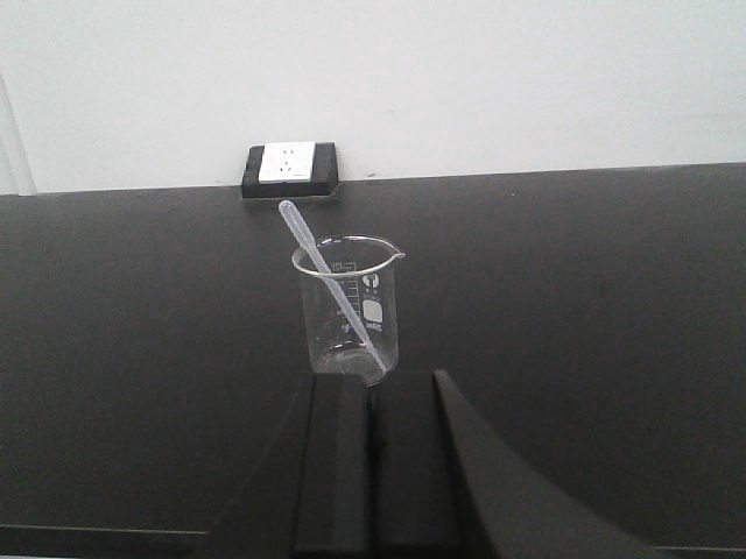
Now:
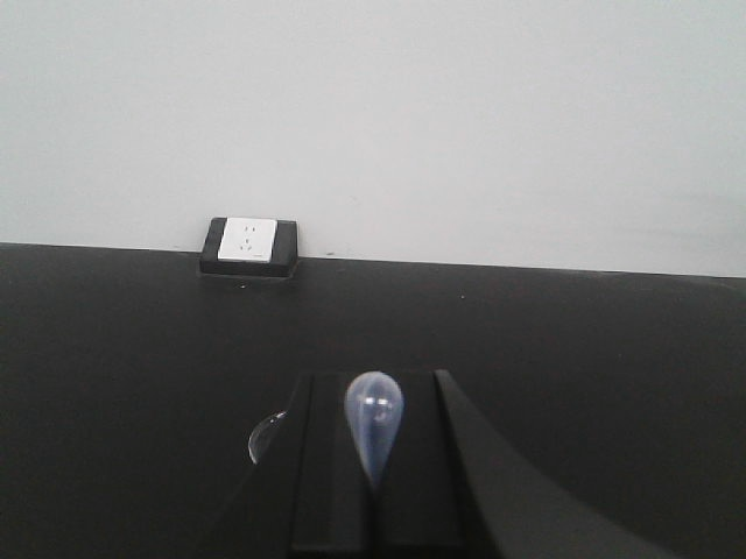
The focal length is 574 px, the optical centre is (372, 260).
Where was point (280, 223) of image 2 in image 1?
[318, 144]
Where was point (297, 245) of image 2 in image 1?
[338, 168]
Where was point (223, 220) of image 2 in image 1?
[261, 148]
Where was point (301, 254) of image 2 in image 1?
[342, 178]
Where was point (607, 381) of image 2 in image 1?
[676, 242]
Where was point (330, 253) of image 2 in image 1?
[371, 174]
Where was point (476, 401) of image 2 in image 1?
[532, 265]
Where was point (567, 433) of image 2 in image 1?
[634, 282]
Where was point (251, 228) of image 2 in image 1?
[289, 151]
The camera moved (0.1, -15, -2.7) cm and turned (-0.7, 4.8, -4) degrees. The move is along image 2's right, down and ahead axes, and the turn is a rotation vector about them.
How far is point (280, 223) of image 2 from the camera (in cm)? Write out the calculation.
Match in image 1: (318, 144)
Lens distortion: small
Corrected for the turn = (318, 144) rotated by (0.7, -4.8, 4) degrees = (277, 130)
Shift in y = 130 - 223 = -93 px
Pixels from centre = 130 - 260 = -130 px
Depth = (focal length * move down - pixels from centre * move ahead) / shift = (574 * (-15) - (-130) * (-2.7)) / (-93) = (-8610 - 351) / (-93) = -8961 / (-93) = 96.4 cm
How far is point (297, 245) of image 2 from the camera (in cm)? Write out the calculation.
Match in image 1: (338, 168)
Lens distortion: small
Corrected for the turn = (338, 168) rotated by (0.7, -4.8, 4) degrees = (296, 156)
Shift in y = 156 - 245 = -89 px
Pixels from centre = 156 - 260 = -104 px
Depth = (focal length * move down - pixels from centre * move ahead) / shift = (574 * (-15) - (-104) * (-2.7)) / (-89) = (-8610 - 280.8) / (-89) = -8890.8 / (-89) = 99.9 cm
